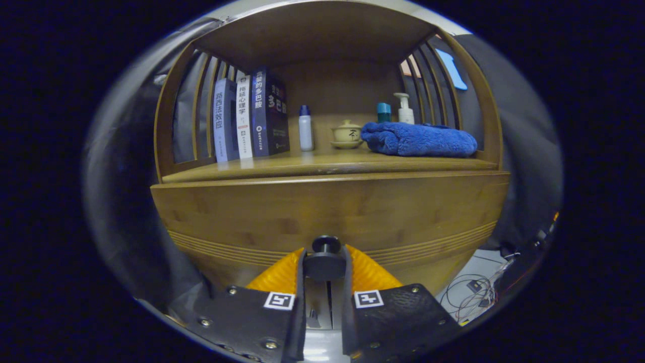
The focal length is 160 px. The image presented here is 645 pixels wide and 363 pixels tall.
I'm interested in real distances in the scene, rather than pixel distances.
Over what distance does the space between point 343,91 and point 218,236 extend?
1.730 ft

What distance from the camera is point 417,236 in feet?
0.514

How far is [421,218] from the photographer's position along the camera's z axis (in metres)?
0.151

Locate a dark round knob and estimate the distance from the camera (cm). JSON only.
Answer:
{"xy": [325, 261], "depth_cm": 12.0}

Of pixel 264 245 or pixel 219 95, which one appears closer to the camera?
pixel 264 245

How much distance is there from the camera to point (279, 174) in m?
0.158

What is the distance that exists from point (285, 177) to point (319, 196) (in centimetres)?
3.9

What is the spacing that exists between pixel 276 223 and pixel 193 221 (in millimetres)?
135

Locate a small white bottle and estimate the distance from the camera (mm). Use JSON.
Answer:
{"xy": [305, 130], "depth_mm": 383}

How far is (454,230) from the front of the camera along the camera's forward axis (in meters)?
0.155

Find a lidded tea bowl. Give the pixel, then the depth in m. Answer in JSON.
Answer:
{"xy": [346, 134], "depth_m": 0.369}

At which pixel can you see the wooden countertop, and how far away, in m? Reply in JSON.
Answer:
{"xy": [282, 169], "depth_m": 0.157}

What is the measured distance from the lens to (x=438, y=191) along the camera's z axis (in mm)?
144

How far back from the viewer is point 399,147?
0.629ft

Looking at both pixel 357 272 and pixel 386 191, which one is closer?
pixel 357 272

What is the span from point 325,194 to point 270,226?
70 millimetres

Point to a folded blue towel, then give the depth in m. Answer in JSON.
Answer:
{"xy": [417, 138], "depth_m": 0.181}

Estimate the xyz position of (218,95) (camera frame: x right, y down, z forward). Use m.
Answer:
(-0.262, -0.258, 0.268)

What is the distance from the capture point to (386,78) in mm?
400

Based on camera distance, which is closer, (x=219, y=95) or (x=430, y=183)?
(x=430, y=183)

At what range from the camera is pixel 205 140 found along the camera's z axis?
28.7cm

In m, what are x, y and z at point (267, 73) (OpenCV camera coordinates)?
(-0.145, -0.318, 0.285)
